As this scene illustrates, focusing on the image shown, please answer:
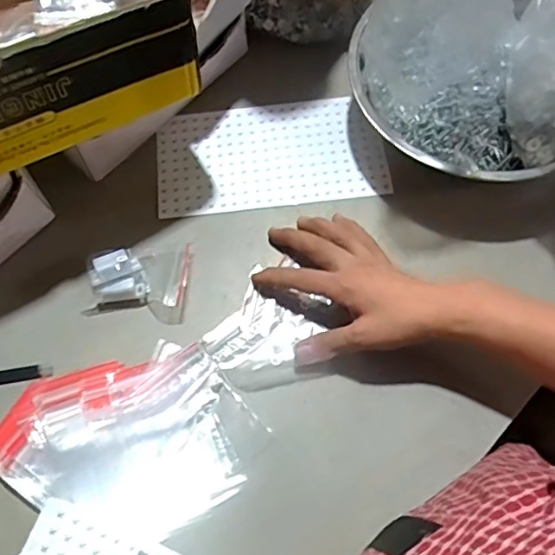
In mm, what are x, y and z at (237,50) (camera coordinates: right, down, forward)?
(-43, -243, 593)

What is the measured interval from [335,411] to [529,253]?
233 mm

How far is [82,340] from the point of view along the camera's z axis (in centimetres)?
49.2

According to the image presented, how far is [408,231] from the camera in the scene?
1.752 ft

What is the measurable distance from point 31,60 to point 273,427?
0.33 meters

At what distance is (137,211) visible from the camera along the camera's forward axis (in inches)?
21.47

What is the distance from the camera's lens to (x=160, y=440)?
446 millimetres

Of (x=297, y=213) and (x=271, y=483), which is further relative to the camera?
(x=297, y=213)

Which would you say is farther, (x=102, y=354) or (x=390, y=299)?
(x=102, y=354)

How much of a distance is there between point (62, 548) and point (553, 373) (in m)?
0.37

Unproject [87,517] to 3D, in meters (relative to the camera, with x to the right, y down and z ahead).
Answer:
(-0.136, 0.172, 0.397)

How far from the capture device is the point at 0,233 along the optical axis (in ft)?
1.56

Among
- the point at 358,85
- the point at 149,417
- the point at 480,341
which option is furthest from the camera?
the point at 358,85

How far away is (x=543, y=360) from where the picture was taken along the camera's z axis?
396 millimetres

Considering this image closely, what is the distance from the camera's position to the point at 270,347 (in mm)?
486

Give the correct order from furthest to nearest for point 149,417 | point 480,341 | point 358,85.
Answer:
point 358,85 → point 149,417 → point 480,341

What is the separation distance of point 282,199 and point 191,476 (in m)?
0.27

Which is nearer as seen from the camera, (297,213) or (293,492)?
(293,492)

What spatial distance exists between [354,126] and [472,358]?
27.1 centimetres

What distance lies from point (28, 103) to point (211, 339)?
0.772ft

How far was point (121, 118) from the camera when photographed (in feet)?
1.48

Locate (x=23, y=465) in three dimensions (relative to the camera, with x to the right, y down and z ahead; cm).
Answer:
(-19.8, 14.6, 43.2)

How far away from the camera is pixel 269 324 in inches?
19.48
